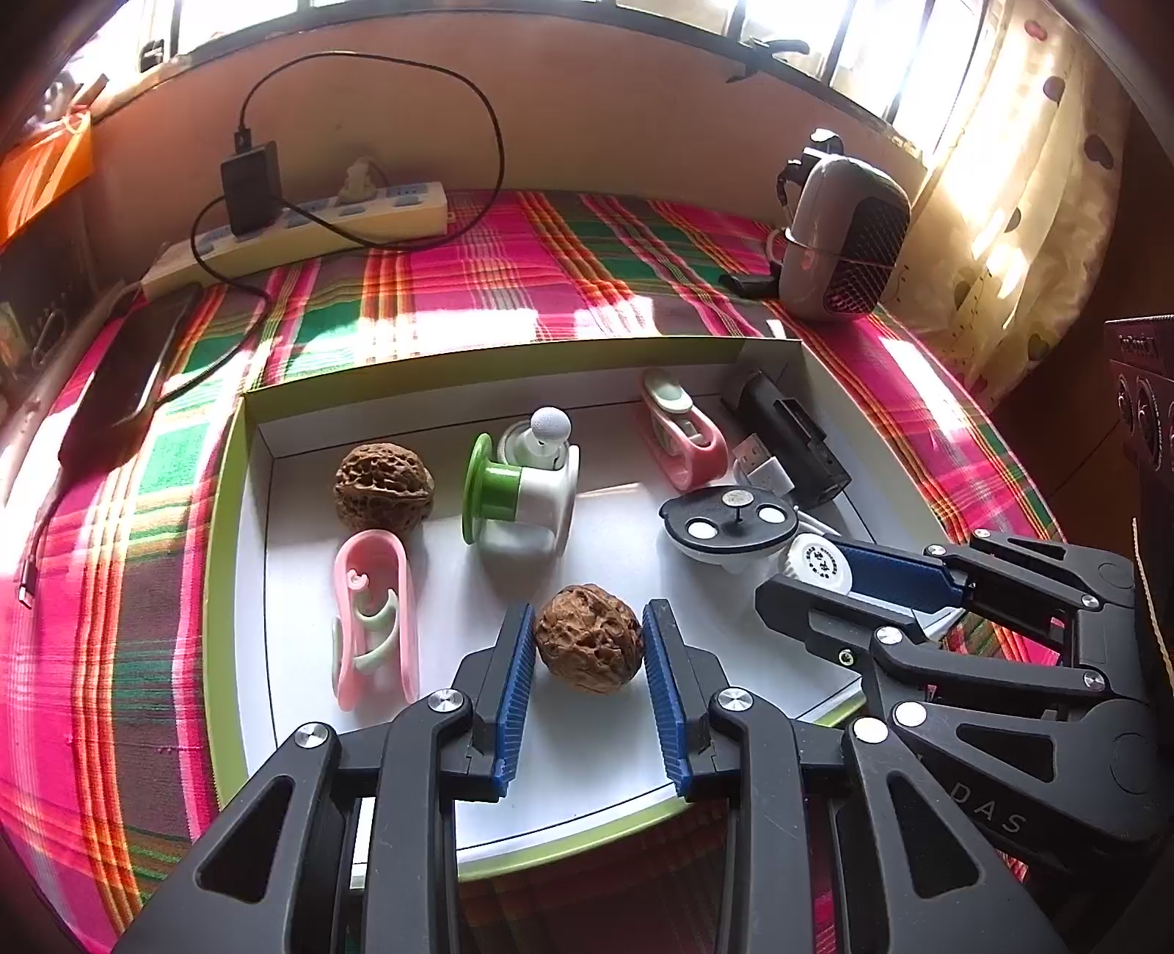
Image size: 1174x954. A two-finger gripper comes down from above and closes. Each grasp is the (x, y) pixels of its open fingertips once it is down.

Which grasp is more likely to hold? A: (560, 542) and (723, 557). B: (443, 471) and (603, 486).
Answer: B

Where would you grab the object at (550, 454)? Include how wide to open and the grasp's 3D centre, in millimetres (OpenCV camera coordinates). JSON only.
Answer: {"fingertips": [[444, 478], [605, 514]], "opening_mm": 55, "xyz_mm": [-21, -1, 148]}

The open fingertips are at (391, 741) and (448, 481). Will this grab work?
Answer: No

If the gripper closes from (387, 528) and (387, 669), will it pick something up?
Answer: No

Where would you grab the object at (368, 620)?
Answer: [[313, 580], [456, 591]]

